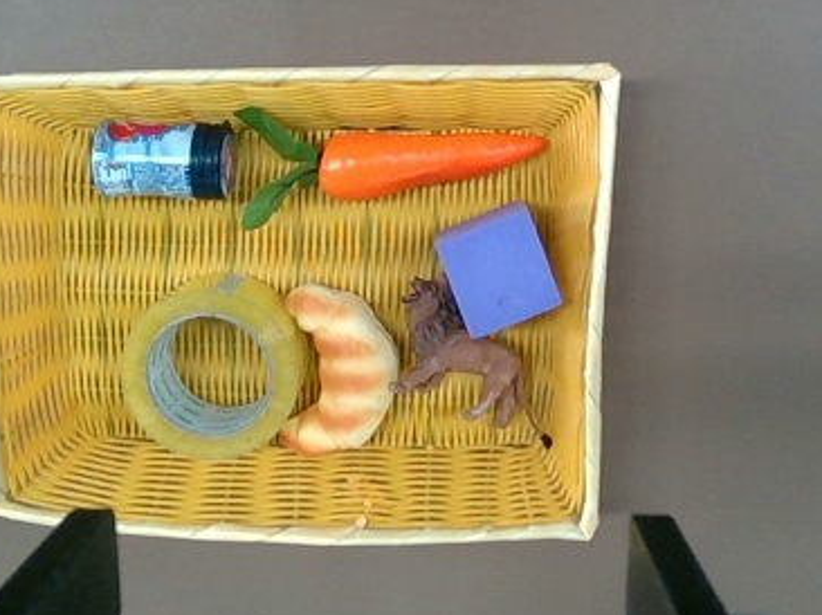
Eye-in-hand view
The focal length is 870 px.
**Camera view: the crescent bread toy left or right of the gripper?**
I'm going with left.

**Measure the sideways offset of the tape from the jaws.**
That's 17 cm left.

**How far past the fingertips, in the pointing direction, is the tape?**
Approximately 38 cm.

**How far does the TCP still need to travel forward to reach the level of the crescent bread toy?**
Approx. 38 cm.

